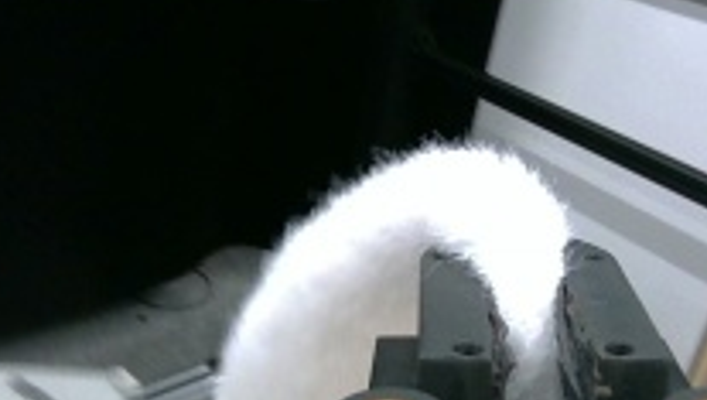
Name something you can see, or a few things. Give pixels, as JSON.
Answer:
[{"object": "fleece", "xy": [411, 234]}]

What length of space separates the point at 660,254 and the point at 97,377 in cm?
141.8

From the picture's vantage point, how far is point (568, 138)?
4.083 feet

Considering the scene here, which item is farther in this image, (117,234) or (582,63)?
(117,234)

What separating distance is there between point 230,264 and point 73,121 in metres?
0.62

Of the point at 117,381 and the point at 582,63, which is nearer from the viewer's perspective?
the point at 117,381

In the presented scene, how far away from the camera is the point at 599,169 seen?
1.53 metres

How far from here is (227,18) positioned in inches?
59.89

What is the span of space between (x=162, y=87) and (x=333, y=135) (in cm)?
47.6

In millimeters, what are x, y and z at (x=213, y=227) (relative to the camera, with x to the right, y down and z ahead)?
(-320, 66, 1785)

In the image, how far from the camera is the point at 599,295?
9.0cm

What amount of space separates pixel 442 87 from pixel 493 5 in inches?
9.12

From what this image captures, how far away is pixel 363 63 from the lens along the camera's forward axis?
5.769 feet

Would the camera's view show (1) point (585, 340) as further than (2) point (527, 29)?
No

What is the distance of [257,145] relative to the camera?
1.74 m

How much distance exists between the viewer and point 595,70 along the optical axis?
1.48 metres

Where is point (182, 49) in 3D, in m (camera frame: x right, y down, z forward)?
(-0.322, -0.287, 1.500)

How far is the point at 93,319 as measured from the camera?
1704 millimetres
